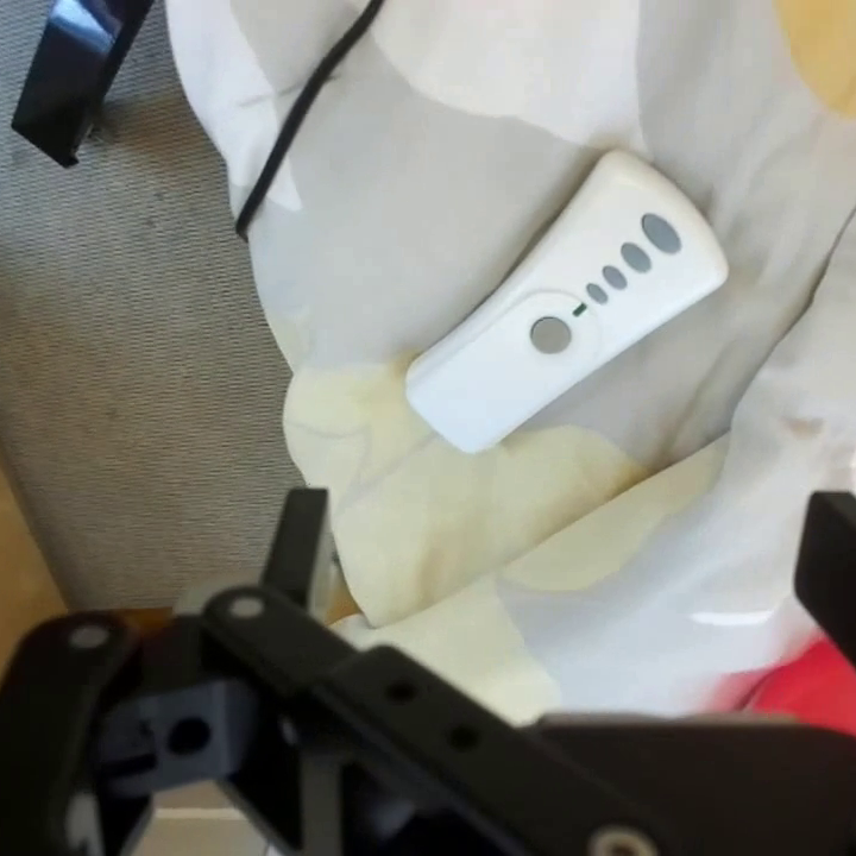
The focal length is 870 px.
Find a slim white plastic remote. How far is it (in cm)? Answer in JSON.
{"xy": [621, 265], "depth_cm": 30.6}
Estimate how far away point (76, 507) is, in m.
1.32
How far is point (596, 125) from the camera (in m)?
0.30
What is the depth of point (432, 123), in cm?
30.7
